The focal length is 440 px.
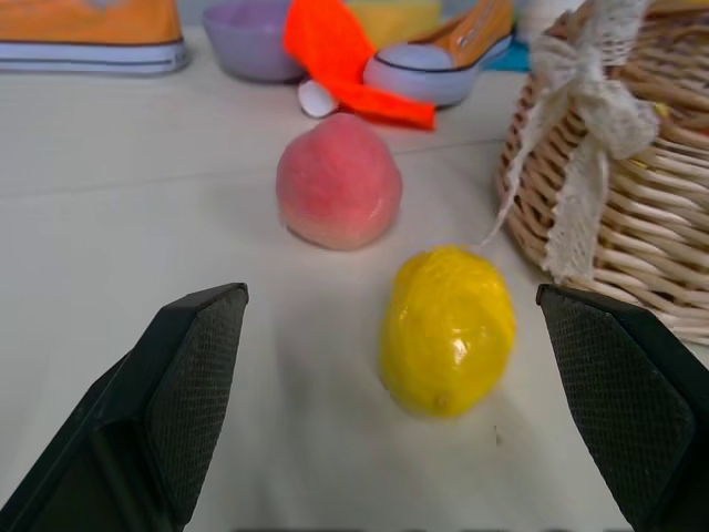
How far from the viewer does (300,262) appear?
0.234 metres

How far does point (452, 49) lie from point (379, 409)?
0.328 metres

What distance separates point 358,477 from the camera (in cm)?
15.1

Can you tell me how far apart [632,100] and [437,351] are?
118mm

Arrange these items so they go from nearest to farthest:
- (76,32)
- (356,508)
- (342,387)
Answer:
(356,508)
(342,387)
(76,32)

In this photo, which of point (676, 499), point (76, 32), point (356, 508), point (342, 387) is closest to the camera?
point (676, 499)

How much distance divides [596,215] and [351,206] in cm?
10.9

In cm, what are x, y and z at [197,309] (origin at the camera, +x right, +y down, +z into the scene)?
(-2.8, 0.8, 7.8)

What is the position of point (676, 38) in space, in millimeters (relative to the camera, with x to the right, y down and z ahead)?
(203, -145, 273)

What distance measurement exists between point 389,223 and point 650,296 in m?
0.128

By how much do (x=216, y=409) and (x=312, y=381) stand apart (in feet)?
0.316

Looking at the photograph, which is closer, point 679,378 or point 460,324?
point 679,378

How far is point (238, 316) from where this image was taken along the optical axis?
0.099m

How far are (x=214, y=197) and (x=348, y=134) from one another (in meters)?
0.105

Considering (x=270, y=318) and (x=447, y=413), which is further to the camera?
(x=270, y=318)

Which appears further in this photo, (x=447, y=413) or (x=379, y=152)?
(x=379, y=152)

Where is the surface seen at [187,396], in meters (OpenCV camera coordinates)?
(-0.027, 0.021, 0.071)

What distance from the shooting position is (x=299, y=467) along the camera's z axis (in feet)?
0.499

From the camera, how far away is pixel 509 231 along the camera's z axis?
0.259m

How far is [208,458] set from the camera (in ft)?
0.268

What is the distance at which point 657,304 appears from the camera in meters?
0.194

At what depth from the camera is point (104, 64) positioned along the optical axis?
0.420 meters

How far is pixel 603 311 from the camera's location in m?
0.077
